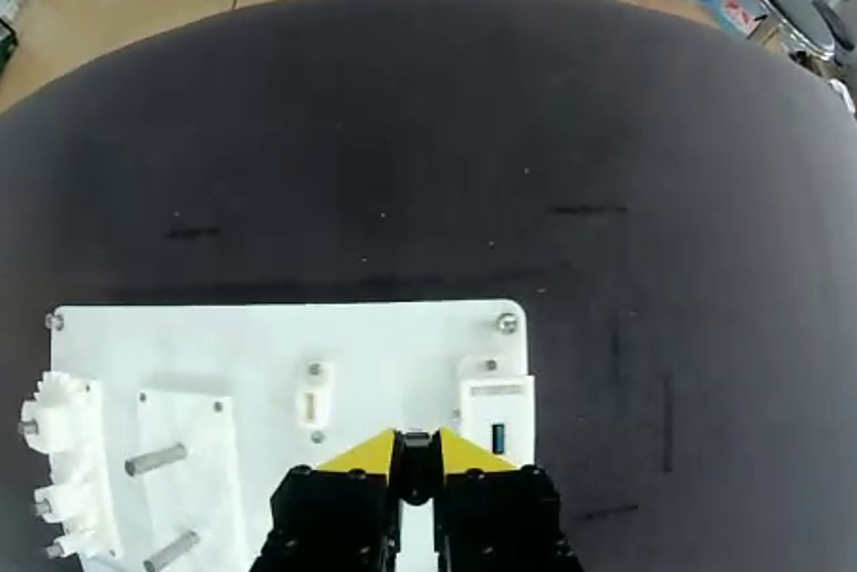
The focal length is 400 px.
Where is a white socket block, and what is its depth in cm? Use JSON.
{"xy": [495, 397], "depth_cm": 15.2}
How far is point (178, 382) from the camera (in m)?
0.171
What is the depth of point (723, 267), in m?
0.191
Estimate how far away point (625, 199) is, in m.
0.196
